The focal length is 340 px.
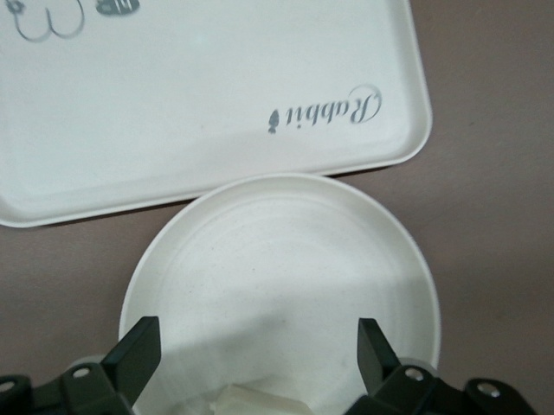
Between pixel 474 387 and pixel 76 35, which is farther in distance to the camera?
pixel 76 35

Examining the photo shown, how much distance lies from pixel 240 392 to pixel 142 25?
258 millimetres

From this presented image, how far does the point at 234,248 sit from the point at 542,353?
0.248 m

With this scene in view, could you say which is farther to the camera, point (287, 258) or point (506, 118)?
point (506, 118)

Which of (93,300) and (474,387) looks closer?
(474,387)

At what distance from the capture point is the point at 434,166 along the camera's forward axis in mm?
252

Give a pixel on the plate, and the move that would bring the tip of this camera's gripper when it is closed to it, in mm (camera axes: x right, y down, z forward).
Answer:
[286,251], offset (15, -34, 70)

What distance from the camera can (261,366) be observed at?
0.228m

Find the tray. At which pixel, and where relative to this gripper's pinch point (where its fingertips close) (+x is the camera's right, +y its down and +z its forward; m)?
(174, 112), offset (-0.061, -0.129, 0.064)

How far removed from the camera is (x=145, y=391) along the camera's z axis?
8.47 inches

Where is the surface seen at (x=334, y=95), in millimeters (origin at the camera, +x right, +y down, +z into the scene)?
(40, -85, 244)

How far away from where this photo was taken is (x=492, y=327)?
0.823 feet

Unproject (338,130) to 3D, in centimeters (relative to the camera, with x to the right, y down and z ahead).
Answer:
(4.2, -5.8, 24.3)

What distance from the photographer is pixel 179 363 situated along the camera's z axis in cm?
22.1

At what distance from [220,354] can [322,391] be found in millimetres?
75

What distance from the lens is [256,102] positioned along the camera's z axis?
23.6cm

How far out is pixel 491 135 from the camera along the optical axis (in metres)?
0.260

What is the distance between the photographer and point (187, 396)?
221mm

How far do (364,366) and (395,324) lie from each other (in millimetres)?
104
